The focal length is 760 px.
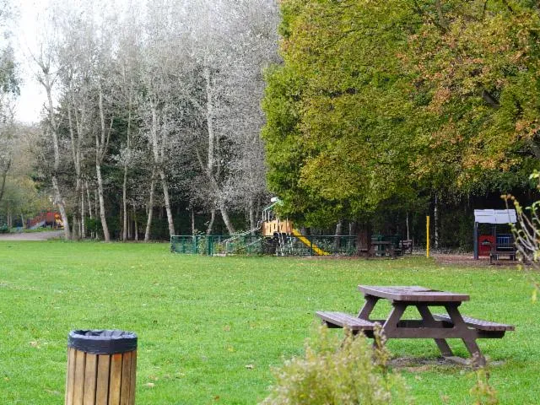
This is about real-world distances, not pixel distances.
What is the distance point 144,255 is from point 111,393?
91.5ft

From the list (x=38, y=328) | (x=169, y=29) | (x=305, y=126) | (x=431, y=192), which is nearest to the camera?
(x=38, y=328)

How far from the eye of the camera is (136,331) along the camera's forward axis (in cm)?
1025

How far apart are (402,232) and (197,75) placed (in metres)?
16.0

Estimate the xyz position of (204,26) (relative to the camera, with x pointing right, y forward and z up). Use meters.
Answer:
(-3.66, 43.09, 9.87)

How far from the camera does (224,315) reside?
11.9m

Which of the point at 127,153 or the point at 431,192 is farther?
the point at 127,153

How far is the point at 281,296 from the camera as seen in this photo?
14.7 metres

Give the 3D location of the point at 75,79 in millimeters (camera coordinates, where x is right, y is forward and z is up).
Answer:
(-12391, 49387, 7833)

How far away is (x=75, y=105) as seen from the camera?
48943 mm

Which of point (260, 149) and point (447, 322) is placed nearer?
point (447, 322)

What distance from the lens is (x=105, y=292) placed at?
15295 mm

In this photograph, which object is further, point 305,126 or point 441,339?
point 305,126

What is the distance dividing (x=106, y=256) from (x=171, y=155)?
17.1 m

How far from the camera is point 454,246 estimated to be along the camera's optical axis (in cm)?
3671

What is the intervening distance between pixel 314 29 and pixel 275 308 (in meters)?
12.5

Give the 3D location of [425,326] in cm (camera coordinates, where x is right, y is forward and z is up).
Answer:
(171, 834, -136)

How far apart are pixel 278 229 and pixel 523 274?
54.6ft

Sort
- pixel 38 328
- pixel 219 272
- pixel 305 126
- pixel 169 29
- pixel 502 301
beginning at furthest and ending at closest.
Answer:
pixel 169 29
pixel 305 126
pixel 219 272
pixel 502 301
pixel 38 328

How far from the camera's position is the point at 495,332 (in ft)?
26.3

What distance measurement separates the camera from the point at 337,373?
3.67 metres

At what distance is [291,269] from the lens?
2285 cm

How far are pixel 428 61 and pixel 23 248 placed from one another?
23.7 metres
